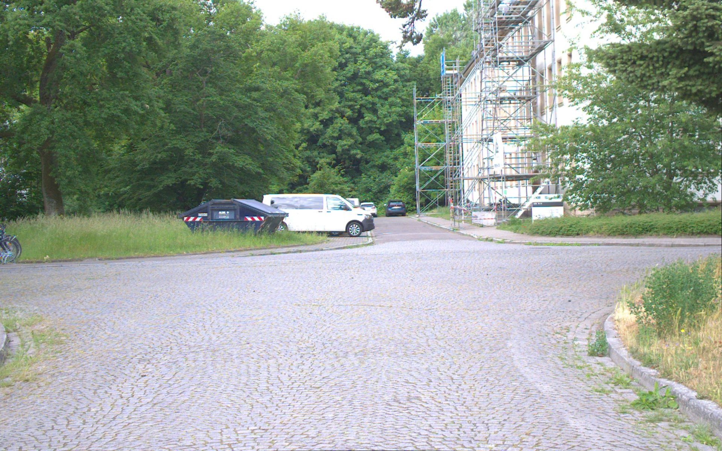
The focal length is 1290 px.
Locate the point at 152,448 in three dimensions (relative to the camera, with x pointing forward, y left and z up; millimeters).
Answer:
(8453, 1354, -1487)

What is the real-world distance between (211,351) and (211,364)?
3.78 ft

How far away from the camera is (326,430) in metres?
8.89

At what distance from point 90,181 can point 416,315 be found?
44265 millimetres

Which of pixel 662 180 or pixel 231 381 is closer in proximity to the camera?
pixel 231 381

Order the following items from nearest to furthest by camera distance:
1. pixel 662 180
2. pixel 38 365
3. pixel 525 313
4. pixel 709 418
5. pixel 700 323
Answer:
pixel 709 418, pixel 700 323, pixel 38 365, pixel 525 313, pixel 662 180

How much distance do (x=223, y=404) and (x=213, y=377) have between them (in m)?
1.49

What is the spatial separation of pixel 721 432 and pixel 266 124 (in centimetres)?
6511

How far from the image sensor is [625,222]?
43284 millimetres

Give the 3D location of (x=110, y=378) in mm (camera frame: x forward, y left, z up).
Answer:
(12217, 2351, -1483)

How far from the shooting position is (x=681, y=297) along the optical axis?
1251cm

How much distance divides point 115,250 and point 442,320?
83.9 ft

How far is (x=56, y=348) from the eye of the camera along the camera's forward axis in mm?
15368

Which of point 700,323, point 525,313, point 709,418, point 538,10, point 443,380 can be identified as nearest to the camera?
point 709,418

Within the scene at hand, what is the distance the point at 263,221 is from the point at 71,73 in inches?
716

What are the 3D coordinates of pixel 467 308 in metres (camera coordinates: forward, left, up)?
(18.20, -1.55, -1.23)

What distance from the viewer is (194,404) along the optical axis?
10.3m

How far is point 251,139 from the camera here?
3136 inches

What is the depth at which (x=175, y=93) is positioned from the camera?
72.1 m

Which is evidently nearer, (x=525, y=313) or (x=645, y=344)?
(x=645, y=344)

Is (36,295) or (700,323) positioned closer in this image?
(700,323)

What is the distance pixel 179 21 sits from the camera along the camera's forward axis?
59.4m

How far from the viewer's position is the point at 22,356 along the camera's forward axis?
14.1 m
